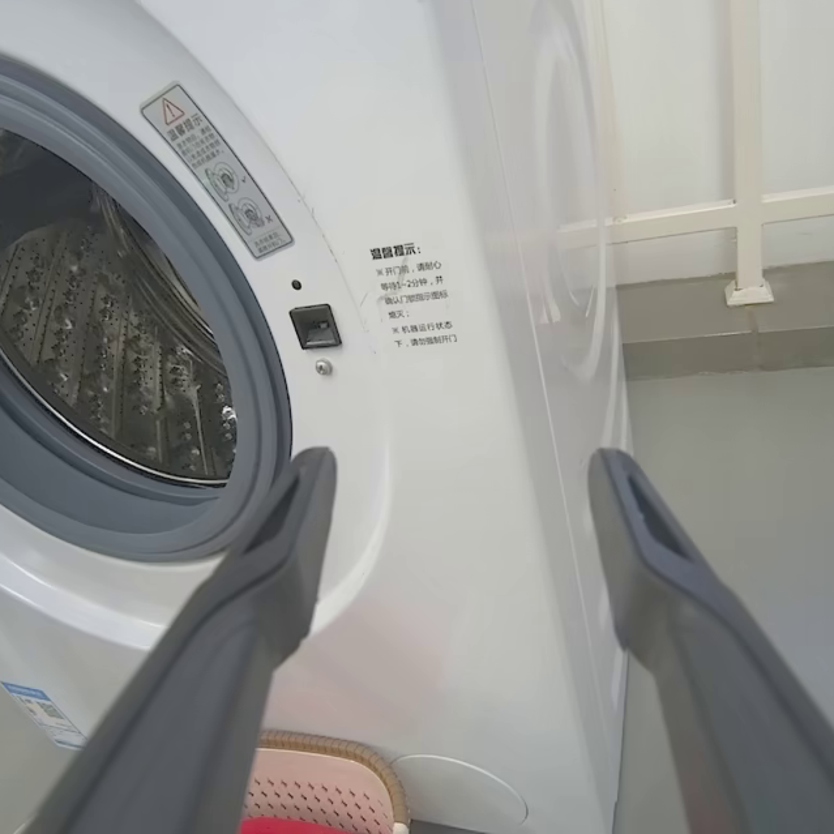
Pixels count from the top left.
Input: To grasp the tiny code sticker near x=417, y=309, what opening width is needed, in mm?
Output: That'd be about 30 millimeters.
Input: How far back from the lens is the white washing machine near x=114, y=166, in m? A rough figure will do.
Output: 0.28 meters.
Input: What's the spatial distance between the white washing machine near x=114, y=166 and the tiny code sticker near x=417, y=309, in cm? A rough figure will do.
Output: Roughly 15 centimeters.
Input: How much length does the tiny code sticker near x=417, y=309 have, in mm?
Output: That's around 44 millimeters.
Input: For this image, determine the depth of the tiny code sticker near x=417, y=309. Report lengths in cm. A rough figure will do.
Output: Looks like 26 centimeters.
